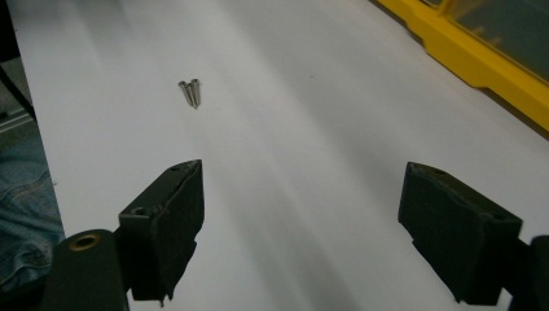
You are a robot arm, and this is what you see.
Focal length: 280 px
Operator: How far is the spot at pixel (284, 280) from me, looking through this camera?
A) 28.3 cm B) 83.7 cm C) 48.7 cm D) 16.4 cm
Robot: D)
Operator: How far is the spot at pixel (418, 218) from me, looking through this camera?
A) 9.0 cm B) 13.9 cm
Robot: A)
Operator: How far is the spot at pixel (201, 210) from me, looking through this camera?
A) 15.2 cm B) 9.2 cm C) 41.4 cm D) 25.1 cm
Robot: B)
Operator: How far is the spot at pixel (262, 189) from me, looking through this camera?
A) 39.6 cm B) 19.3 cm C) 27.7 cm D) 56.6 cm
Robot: B)
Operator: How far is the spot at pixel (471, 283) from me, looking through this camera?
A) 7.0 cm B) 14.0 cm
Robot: A)
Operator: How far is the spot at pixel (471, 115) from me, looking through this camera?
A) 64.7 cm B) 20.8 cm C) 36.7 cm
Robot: B)
